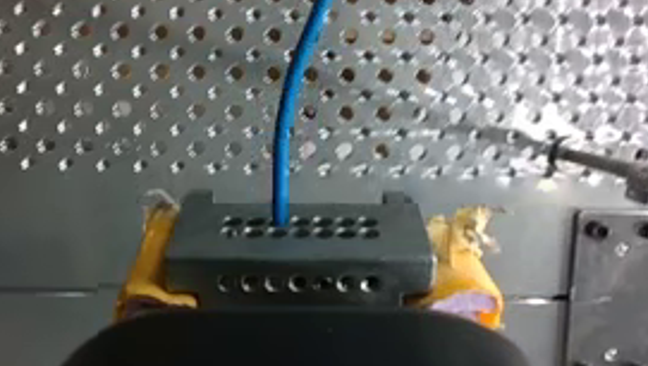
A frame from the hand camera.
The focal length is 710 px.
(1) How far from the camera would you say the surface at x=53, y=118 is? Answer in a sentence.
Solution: The surface at x=53, y=118 sits about 37.7cm away.
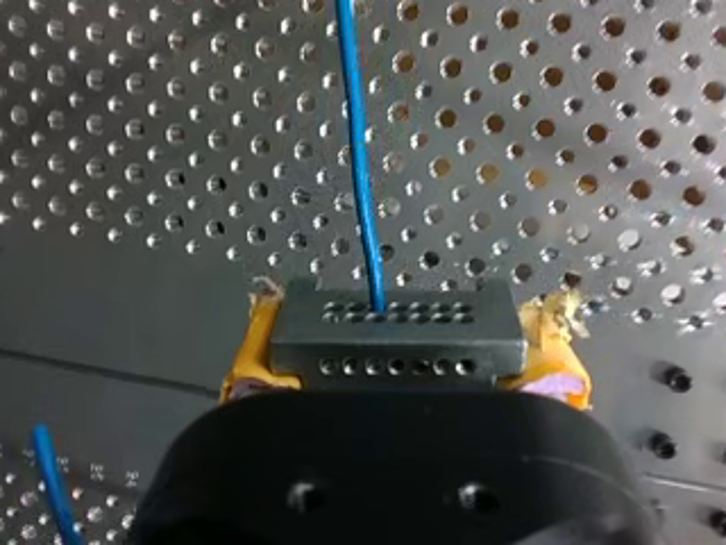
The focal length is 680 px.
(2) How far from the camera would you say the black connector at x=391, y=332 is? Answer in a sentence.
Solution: The black connector at x=391, y=332 sits about 11.4cm away.
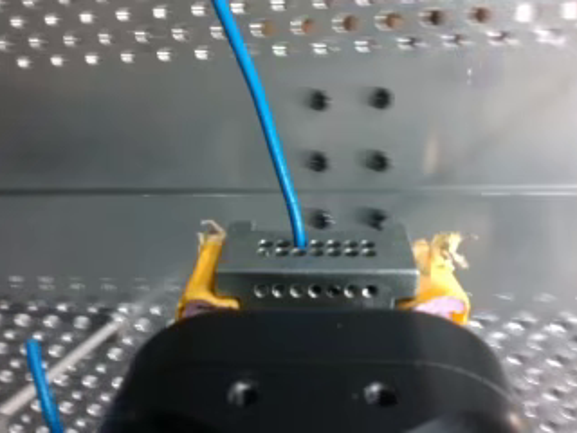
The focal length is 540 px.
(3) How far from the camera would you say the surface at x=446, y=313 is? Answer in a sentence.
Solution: The surface at x=446, y=313 sits about 11.8cm away.
